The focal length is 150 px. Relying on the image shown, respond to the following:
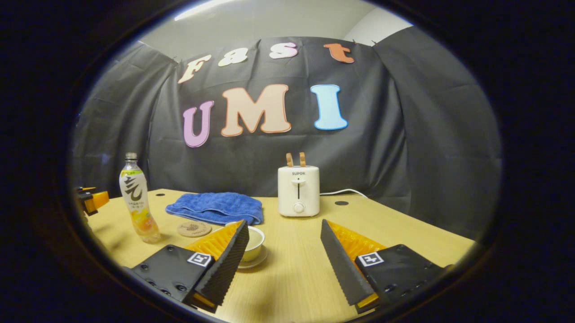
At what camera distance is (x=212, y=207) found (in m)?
0.391

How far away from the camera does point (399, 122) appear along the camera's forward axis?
711 millimetres

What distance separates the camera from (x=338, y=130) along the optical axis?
765 mm

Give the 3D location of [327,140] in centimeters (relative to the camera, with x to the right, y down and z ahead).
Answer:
(22.6, -15.4, 77.5)

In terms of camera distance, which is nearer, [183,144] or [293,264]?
[293,264]

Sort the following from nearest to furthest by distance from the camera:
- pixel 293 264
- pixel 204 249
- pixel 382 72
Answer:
1. pixel 204 249
2. pixel 293 264
3. pixel 382 72

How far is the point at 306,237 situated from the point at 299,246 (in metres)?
0.047

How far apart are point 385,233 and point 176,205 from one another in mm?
670

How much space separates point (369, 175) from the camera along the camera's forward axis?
75.8 cm

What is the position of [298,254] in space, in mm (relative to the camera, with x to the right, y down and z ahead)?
(23, 202, 234)

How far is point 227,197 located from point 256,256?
35.9 centimetres

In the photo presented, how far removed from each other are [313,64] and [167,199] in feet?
4.125

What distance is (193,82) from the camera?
795 mm

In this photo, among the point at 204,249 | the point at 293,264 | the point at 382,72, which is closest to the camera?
the point at 204,249

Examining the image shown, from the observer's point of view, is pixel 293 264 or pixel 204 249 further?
pixel 293 264

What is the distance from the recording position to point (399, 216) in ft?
1.101

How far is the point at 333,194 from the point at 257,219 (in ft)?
1.619

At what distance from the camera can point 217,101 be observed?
2.518 ft

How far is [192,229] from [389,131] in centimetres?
108.3

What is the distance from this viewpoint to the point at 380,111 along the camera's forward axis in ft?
2.385

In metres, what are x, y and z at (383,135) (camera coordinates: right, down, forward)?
(0.593, -0.207, 0.731)

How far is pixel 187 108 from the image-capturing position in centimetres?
80.7
